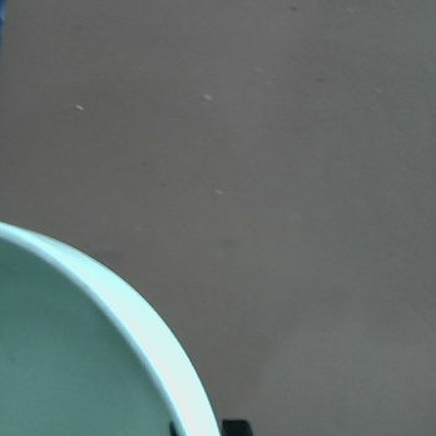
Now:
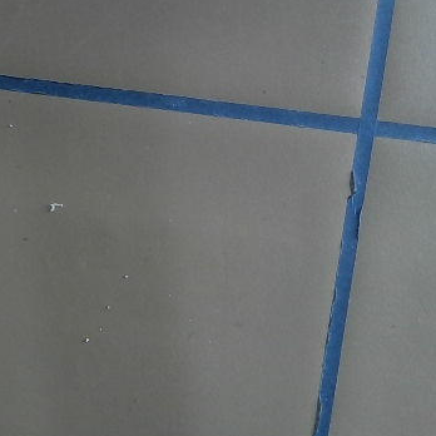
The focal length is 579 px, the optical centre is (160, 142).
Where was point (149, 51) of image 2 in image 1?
out of view
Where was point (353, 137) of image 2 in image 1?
out of view
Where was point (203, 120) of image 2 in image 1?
out of view
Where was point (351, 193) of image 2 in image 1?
out of view
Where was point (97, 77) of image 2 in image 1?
out of view
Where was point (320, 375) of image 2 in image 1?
out of view
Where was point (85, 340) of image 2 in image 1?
out of view
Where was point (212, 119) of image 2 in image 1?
out of view
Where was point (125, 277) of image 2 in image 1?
out of view
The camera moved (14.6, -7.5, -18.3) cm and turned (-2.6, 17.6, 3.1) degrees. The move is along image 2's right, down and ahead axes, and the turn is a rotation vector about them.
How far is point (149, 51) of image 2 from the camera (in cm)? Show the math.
In image 1: out of view, so can't triangulate
Depth: about 37.3 cm
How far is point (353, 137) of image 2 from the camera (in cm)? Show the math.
In image 1: out of view, so can't triangulate
Depth: about 36.6 cm
